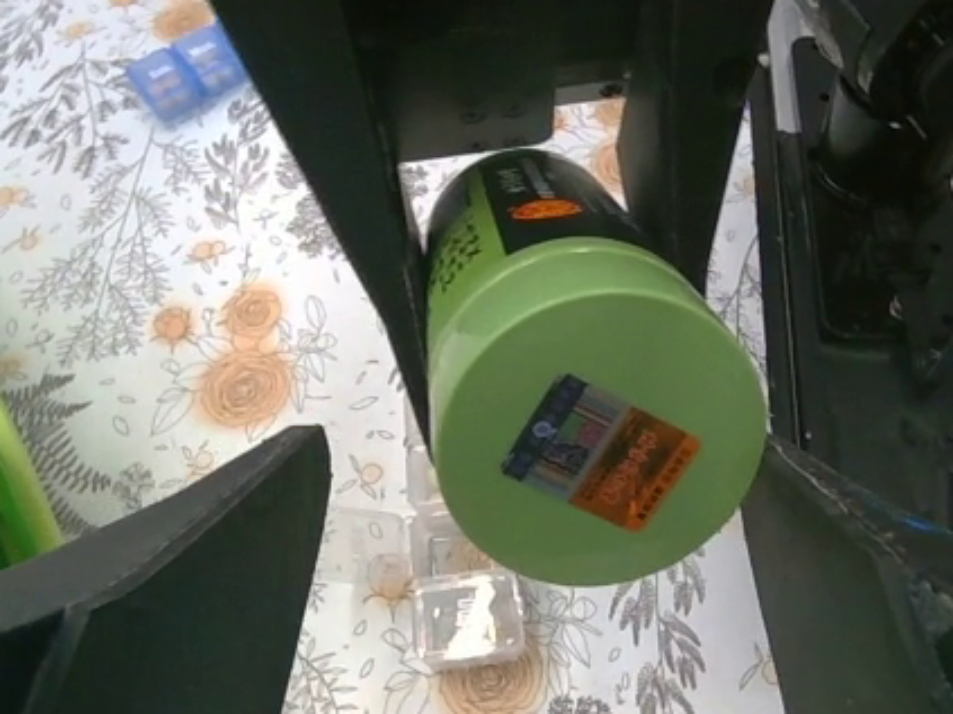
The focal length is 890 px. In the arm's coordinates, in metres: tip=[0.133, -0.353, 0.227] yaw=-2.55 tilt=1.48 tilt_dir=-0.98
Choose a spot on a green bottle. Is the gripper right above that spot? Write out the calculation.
Green bottle: at (595, 404)
Spot straight below the gripper: (533, 450)
Offset right in the image: about 0.011 m
Offset up in the image: about -0.007 m (measured in the arm's xy plane; from this camera angle, the point appears above the landing spot)
Image right, in the arm's axes = (cos(yaw), sin(yaw)) = (cos(-2.55), sin(-2.55)) = (-0.830, -0.558)
Image up, in the arm's axes = (-sin(yaw), cos(yaw)) = (0.558, -0.830)
Move = offset right * image right + offset up * image up = 0.011 * (-0.830, -0.558) + (-0.007) * (0.558, -0.830) = (-0.013, 0.000) m
Target = tip + move = (0.133, -0.353) + (-0.013, 0.000) = (0.120, -0.353) m
Distance to move = sqrt((-0.013)^2 + 0.000^2) = 0.013 m
Lined up (within 0.02 m)? 0.013 < 0.02, so yes
